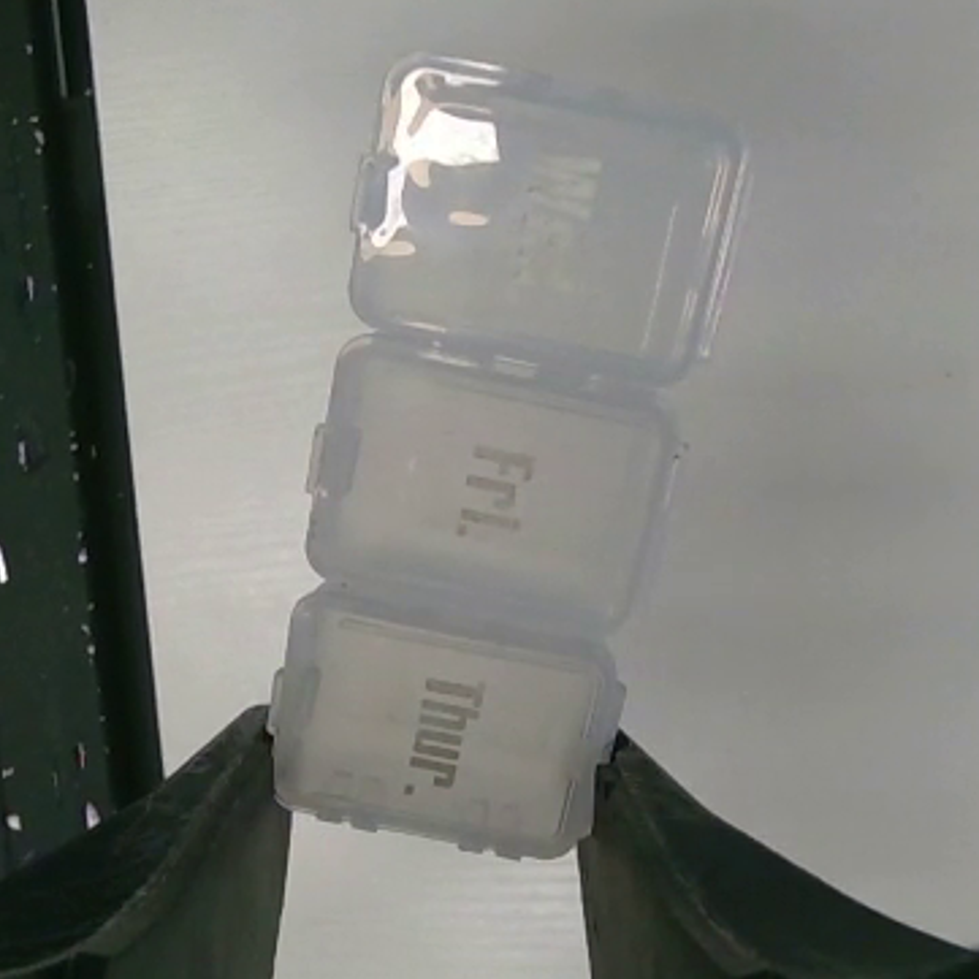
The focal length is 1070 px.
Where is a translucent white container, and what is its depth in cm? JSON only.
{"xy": [494, 492], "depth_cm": 12.5}
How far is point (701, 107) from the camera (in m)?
0.317
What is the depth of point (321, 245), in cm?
33.6
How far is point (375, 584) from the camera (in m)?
0.128
